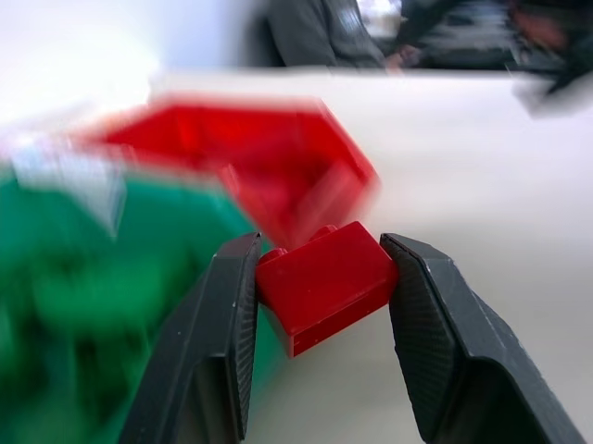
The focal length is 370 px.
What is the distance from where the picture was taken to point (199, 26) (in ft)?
2.696

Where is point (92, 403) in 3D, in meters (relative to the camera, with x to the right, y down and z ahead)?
(-0.085, 0.076, 0.151)

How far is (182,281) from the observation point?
18.3cm

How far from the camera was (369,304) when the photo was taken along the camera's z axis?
0.089 meters

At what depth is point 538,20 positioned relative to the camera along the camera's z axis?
20.0 cm

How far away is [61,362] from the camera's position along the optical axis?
16.4 centimetres

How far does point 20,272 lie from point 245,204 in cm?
12.5

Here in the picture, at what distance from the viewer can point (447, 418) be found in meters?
0.064

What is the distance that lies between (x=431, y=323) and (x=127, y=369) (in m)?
0.144

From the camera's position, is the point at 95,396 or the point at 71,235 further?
the point at 71,235

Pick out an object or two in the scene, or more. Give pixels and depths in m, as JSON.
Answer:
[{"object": "small red studded plastic brick", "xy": [323, 282], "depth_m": 0.087}]

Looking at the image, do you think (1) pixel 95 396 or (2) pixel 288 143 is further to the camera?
(2) pixel 288 143

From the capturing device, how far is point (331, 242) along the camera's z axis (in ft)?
0.309

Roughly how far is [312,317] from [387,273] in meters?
0.021

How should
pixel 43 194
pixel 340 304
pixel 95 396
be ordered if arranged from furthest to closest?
pixel 43 194, pixel 95 396, pixel 340 304

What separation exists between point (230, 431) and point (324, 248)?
0.046 meters

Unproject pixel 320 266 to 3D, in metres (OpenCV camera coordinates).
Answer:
(0.006, 0.011, 0.089)

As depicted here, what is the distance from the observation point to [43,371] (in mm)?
161
